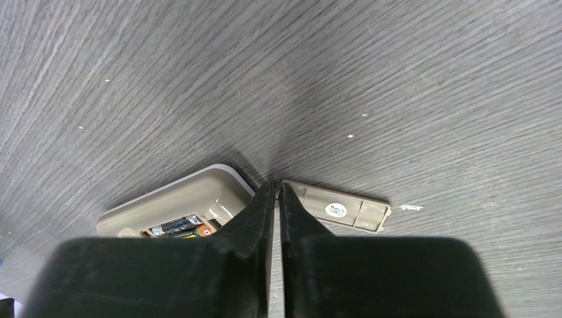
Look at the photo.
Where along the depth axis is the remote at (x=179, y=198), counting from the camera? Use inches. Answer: 5.9 inches
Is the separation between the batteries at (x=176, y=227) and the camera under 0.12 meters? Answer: no
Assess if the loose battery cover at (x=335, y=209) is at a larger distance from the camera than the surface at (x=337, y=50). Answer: yes
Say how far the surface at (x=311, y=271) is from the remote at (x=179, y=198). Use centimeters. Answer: 13.3 centimeters
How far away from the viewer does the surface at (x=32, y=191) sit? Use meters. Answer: 0.221 meters
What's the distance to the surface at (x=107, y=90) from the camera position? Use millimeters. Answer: 139 millimeters
